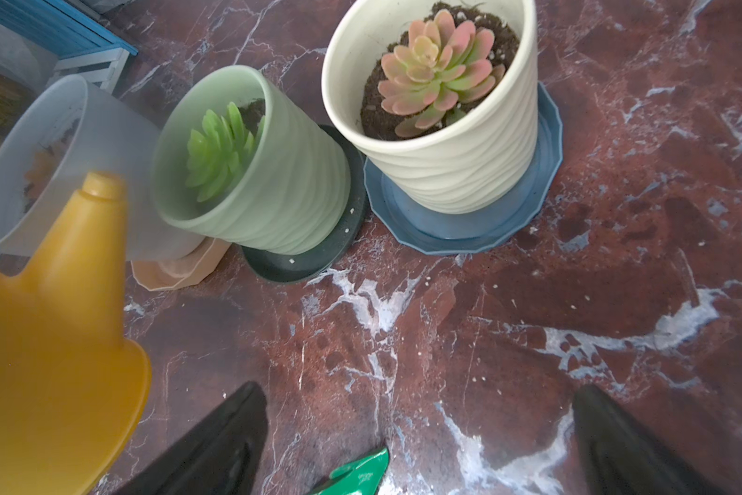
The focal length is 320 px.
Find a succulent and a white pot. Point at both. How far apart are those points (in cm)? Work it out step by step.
Succulent: pixel (439, 72), depth ≈ 15.4 cm
White pot: pixel (454, 168), depth ≈ 14.9 cm
Difference in the image plane ≈ 4.5 cm
Depth difference = 15.4 − 14.9 = 0.5 cm
Straight-line distance = √(difference in the image plane² + depth difference²) = √(4.5² + 0.5²) = 4.5 cm
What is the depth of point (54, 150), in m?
0.240
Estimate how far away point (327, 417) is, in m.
0.218
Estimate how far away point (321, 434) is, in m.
0.216
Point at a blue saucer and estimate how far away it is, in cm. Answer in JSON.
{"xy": [436, 233], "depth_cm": 22.1}
